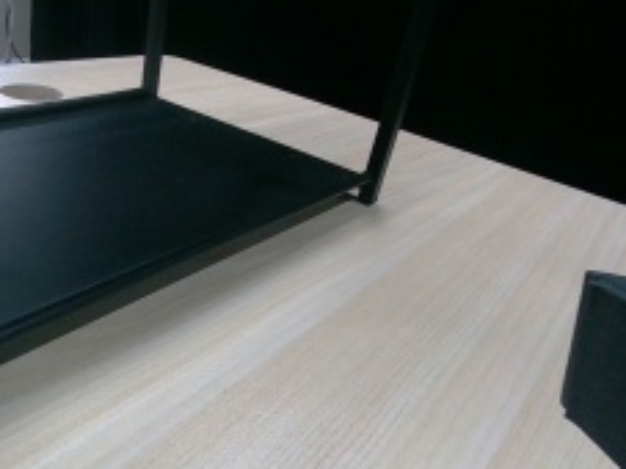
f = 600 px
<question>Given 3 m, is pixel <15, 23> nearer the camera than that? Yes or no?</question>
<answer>yes</answer>
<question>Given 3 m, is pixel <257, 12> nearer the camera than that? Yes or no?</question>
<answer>yes</answer>
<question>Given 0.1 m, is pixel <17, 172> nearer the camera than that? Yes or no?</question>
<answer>no</answer>
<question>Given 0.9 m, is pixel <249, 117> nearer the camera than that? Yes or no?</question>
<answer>yes</answer>
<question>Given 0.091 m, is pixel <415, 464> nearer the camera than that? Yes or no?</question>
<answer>no</answer>
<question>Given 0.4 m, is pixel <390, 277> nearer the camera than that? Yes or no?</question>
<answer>yes</answer>
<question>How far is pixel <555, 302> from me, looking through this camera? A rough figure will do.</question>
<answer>around 0.32 m</answer>
